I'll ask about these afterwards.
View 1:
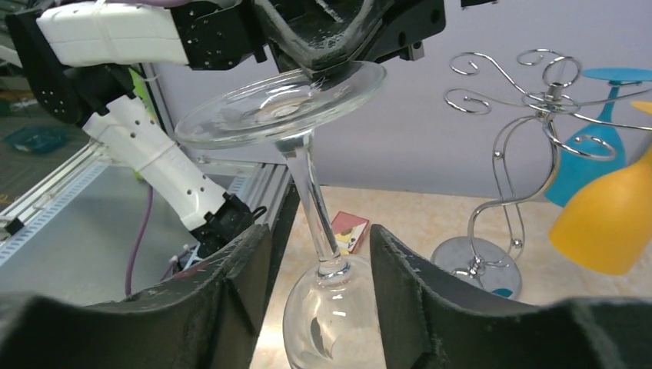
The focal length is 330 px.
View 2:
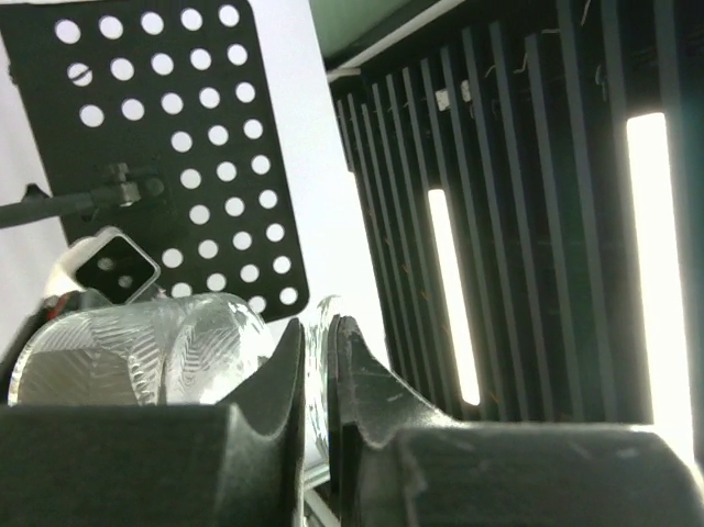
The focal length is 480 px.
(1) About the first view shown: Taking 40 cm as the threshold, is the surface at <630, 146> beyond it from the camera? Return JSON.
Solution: {"value": true}
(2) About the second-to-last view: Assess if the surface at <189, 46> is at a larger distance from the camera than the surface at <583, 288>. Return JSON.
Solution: {"value": false}
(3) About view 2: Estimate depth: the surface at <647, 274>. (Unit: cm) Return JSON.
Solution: {"value_cm": 160.9}
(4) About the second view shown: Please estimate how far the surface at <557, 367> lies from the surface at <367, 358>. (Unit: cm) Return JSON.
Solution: {"value_cm": 225.7}
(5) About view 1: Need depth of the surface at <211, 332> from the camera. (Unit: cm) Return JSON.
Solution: {"value_cm": 7.0}
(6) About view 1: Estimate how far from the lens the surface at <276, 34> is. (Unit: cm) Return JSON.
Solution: {"value_cm": 15.0}
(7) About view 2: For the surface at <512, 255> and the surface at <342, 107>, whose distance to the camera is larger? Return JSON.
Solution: {"value": "surface at <342, 107>"}
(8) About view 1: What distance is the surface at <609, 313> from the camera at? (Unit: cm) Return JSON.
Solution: {"value_cm": 3.3}
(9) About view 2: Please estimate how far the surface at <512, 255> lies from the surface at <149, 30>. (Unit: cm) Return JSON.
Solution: {"value_cm": 191.3}
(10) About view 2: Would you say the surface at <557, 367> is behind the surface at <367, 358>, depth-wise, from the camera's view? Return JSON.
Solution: {"value": true}
